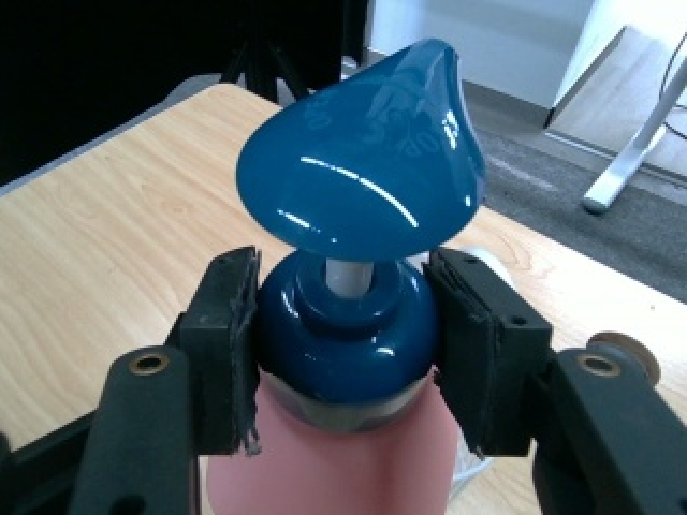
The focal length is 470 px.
how about the point at <424, 335>, is it farther than 0.05 metres from the camera
True or false?
Answer: true
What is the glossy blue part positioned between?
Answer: The two black gripper jaws
Distance of the point at <604, 215> from the lens, in m?
Answer: about 1.361 metres
So how far away from us is the bottle seen at <353, 322> in this picture, in m?
Answer: about 0.072 metres
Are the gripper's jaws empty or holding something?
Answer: Holding something
Find the distance between the point at <370, 24> and the camera. (Unit: m)
Answer: about 1.852 metres
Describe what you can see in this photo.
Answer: A black gripper is closed around the neck of a pink bottle with a shiny blue pump top. Below it is a light wooden table, and behind that are a grey carpet, a pale wall and a dark area at the upper left.
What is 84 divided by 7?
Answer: 12
